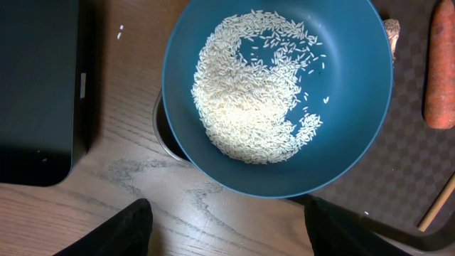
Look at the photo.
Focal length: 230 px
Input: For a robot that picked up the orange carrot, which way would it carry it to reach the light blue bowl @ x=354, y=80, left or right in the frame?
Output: left
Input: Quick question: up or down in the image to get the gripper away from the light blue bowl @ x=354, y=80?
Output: down
